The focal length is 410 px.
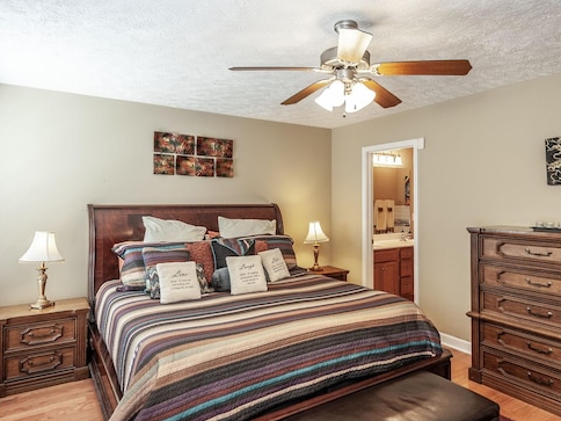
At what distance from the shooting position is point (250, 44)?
2.46 metres

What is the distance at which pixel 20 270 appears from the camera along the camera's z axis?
3460 mm

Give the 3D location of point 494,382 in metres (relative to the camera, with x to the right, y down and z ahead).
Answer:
(1.62, 1.30, 3.12)

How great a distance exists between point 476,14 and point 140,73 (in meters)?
2.28

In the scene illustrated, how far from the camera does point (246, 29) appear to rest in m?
2.25

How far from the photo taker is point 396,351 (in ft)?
8.07

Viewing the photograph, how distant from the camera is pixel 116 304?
2.86 metres

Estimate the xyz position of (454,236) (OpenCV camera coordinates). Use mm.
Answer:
(1647, 239, 3841)

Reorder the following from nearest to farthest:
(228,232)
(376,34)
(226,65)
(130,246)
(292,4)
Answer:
(292,4)
(376,34)
(226,65)
(130,246)
(228,232)

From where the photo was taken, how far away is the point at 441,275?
13.1 ft

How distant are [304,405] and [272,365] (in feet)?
0.81

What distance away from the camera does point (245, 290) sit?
303 centimetres

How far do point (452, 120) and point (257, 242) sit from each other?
84.9 inches

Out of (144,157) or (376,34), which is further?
(144,157)

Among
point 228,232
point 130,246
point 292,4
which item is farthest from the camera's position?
point 228,232

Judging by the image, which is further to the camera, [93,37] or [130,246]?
[130,246]

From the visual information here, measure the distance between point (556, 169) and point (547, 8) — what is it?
1479mm

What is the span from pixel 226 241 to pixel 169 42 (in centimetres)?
165

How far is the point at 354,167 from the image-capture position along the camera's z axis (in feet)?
16.2

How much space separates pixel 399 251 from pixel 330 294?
253 centimetres

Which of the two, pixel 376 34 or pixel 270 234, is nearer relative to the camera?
pixel 376 34

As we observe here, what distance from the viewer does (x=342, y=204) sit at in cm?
513

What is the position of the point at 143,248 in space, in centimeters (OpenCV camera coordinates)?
(-109, 30, 331)
